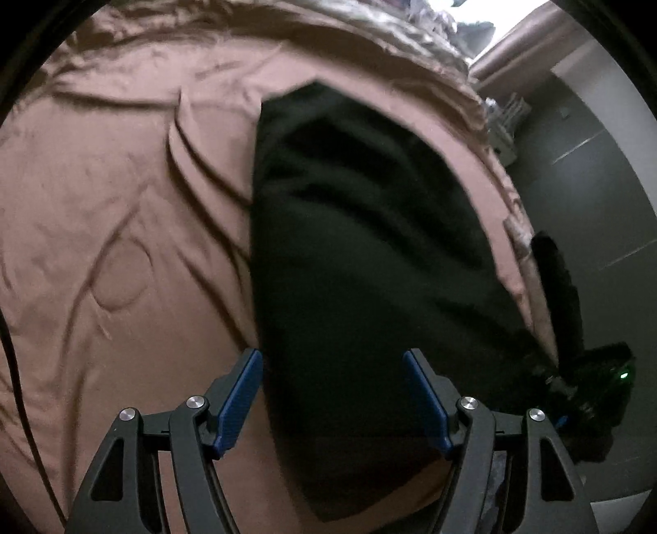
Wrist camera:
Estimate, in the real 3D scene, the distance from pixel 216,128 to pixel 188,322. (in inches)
8.0 in
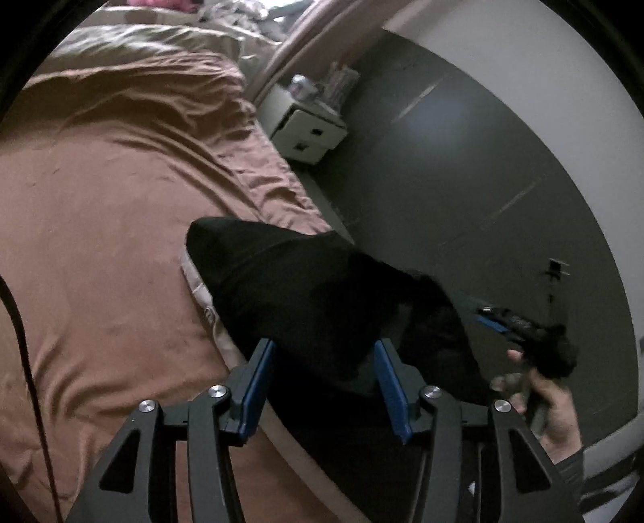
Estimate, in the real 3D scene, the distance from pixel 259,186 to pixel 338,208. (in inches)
38.0 in
